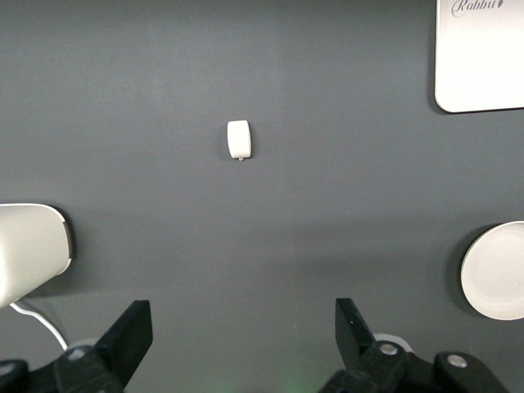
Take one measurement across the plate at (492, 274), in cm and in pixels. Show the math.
Real span ≈ 17.8 cm
Edges: (492, 228), (492, 318)
Apparent span = 318 - 228 = 90 px
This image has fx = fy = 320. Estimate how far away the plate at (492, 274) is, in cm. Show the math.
Depth = focal length * real span / apparent span = 320 * 17.8 / 90 = 63.3 cm
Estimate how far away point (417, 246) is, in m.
0.606
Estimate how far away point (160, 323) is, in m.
0.621
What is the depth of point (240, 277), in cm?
60.8
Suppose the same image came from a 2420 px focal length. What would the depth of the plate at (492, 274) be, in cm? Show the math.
Depth = focal length * real span / apparent span = 2420 * 17.8 / 90 = 478.6 cm
